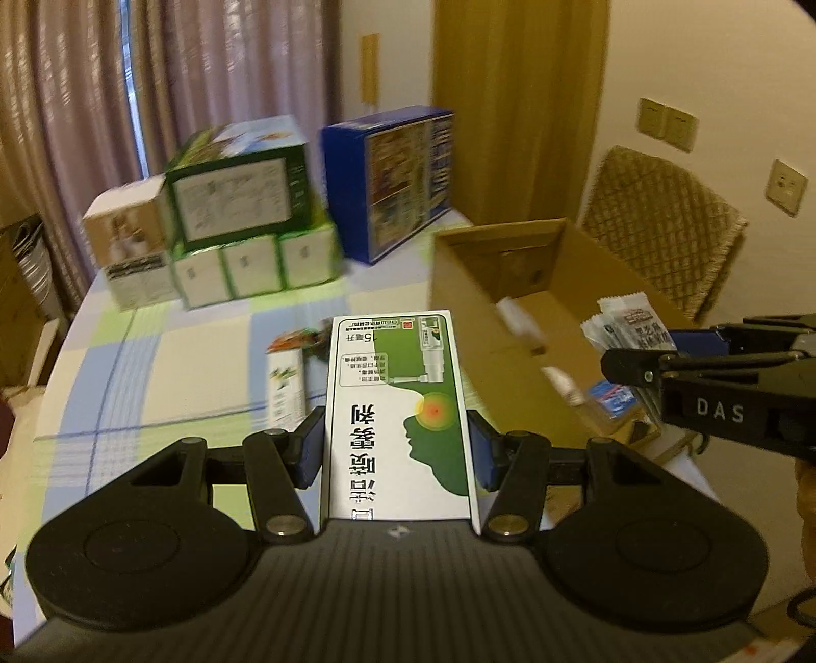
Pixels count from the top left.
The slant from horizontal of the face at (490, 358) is 86 degrees.
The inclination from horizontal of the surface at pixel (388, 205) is 88 degrees.
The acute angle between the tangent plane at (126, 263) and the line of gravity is 1 degree.
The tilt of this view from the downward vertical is 48 degrees.
